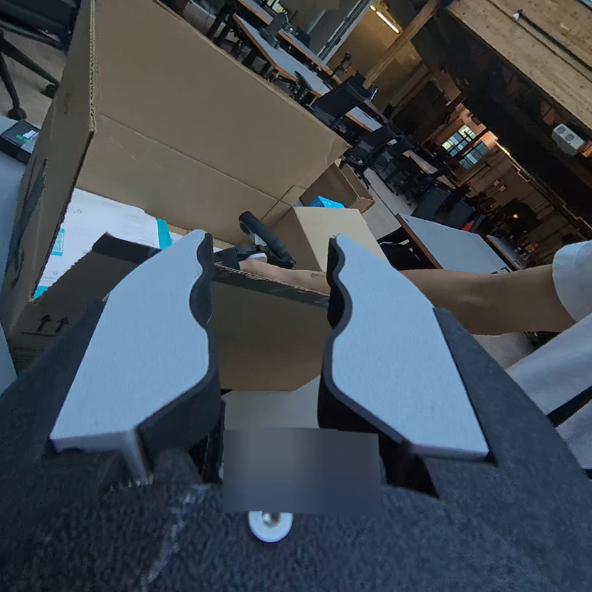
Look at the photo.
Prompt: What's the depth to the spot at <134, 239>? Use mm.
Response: 630mm.

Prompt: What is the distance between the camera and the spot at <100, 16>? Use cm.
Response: 40.1cm.

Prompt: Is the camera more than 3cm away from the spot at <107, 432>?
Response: Yes.

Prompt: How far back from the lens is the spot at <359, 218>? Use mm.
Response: 837mm.

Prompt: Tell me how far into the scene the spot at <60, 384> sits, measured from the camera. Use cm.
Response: 6.9cm.

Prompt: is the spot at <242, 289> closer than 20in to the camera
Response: Yes.

